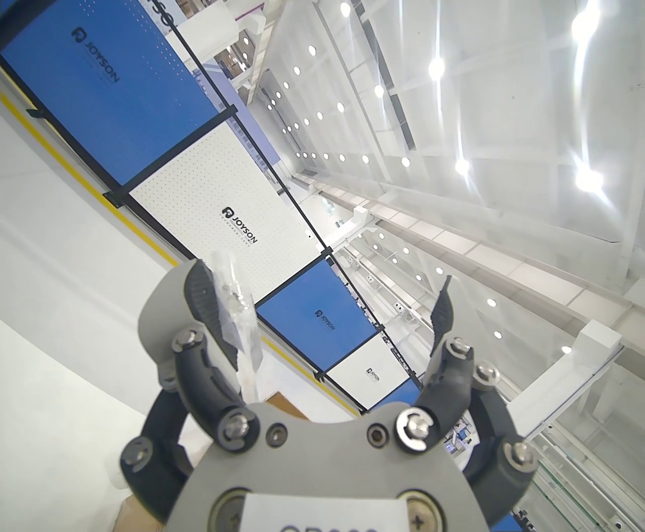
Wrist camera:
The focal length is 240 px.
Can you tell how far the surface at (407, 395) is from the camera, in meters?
4.028 meters from the camera.
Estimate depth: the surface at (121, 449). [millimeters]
Roughly 347 millimeters from the viewpoint.
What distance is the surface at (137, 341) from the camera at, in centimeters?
120.0 centimeters.
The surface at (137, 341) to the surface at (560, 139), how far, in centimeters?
Estimated: 865.6 centimeters.
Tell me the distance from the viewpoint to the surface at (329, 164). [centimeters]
It's 1567.2 centimeters away.
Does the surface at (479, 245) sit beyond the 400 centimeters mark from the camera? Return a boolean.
true
